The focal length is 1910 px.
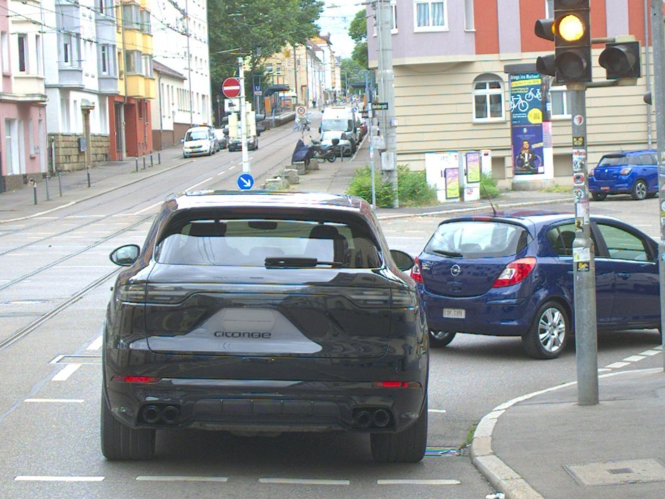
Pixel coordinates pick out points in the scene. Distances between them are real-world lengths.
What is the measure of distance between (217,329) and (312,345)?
546 mm

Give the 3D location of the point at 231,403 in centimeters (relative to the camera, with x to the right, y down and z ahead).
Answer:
(-56, 85, 1057)

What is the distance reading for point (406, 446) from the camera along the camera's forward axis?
1082cm

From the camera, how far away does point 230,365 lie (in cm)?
1048

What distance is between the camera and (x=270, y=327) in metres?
10.6

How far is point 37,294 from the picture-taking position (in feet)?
88.9

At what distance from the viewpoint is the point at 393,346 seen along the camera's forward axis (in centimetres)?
1058

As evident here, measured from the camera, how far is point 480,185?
57.7m

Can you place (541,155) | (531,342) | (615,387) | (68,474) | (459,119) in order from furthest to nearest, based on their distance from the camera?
(459,119), (541,155), (531,342), (615,387), (68,474)

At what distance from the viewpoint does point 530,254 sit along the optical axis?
63.3 feet

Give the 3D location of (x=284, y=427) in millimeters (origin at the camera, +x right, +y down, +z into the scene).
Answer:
(-270, 983, 10646)

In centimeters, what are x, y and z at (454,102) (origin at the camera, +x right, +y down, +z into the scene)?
(434, -520, 6813)

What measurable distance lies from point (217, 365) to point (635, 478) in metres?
2.42

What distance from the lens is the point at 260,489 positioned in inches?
427

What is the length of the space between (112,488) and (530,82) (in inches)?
2139

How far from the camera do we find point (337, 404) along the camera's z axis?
10553 mm

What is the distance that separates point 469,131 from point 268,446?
189ft

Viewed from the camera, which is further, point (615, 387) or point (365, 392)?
point (615, 387)

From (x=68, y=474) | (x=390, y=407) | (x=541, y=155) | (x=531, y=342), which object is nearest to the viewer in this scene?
(x=390, y=407)

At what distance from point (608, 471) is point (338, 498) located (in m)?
1.59

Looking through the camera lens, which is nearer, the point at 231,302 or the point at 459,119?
the point at 231,302

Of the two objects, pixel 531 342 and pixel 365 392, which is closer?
pixel 365 392

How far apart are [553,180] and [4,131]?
912 inches
